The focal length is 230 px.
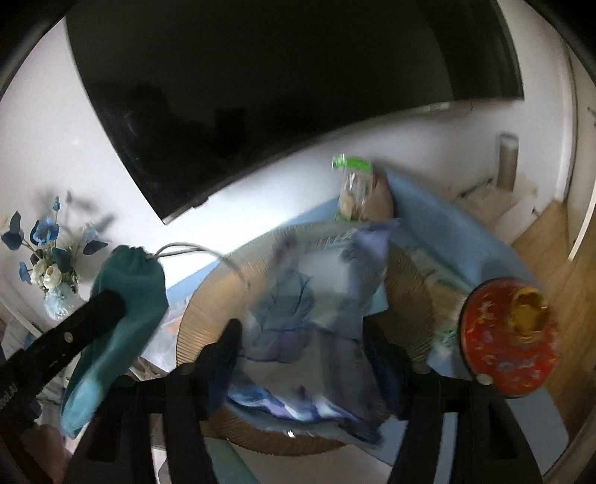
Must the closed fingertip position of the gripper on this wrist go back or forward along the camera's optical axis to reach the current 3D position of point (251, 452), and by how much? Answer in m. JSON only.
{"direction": "forward", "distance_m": 0.053}

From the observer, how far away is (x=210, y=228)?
437mm

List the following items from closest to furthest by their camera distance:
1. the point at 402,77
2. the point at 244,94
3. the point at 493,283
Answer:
the point at 493,283
the point at 244,94
the point at 402,77

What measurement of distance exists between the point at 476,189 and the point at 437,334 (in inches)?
27.06

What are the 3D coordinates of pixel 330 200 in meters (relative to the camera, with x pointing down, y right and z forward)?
(-0.132, 0.064, 0.478)

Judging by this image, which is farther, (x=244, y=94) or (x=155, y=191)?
(x=155, y=191)

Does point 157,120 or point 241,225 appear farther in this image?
point 241,225

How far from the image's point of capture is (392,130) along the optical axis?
0.416 m

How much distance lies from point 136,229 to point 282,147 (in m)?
0.336

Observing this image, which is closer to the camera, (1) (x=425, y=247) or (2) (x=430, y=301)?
(2) (x=430, y=301)

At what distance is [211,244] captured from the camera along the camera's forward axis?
0.460 metres

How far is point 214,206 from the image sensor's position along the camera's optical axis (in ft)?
1.353

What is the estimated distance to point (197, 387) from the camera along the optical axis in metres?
0.066

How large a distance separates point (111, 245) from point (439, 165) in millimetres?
834

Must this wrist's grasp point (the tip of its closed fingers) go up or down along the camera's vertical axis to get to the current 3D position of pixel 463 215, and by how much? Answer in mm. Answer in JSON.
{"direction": "up", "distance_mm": 94}

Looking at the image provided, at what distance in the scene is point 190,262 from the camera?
0.467 meters

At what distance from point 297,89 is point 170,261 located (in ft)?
1.374

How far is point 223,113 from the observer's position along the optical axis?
0.777 ft

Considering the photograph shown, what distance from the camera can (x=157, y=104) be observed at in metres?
0.197

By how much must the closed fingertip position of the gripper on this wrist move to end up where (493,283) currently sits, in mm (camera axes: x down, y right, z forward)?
(-18, 168, 19)

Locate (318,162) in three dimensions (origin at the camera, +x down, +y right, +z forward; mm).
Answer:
(-197, 34, 421)

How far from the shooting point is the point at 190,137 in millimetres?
241

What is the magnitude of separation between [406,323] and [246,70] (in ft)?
1.145

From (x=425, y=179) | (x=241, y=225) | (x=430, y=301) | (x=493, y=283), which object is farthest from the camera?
(x=425, y=179)

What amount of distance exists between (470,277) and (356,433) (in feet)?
0.852

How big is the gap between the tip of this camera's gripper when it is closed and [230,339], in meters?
0.049

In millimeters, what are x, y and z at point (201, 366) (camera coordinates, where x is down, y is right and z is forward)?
(39, -37, 74)
